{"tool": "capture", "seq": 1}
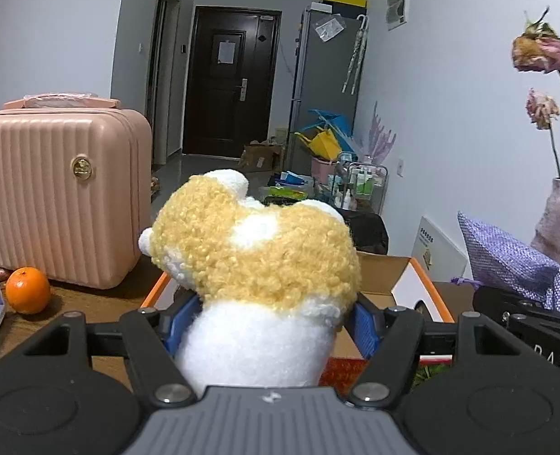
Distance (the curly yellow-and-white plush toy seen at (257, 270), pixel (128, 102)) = 311.6 cm
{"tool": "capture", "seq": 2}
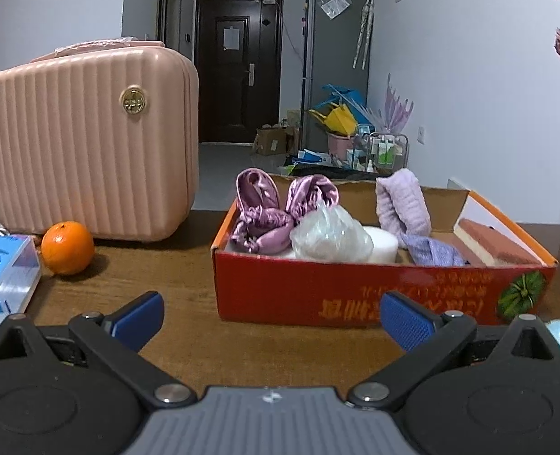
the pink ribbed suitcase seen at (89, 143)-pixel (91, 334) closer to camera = Pixel (91, 334)
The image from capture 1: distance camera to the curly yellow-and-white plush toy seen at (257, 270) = 11.8 cm
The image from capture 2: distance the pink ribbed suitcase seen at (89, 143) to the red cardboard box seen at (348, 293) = 31.8 cm
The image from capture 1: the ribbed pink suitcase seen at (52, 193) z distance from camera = 35.4 cm
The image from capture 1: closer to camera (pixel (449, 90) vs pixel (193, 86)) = Pixel (449, 90)
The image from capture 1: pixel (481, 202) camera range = 103.2 cm
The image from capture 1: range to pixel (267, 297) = 11.4 cm
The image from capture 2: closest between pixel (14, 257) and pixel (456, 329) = Pixel (456, 329)
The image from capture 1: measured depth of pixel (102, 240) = 38.3 cm
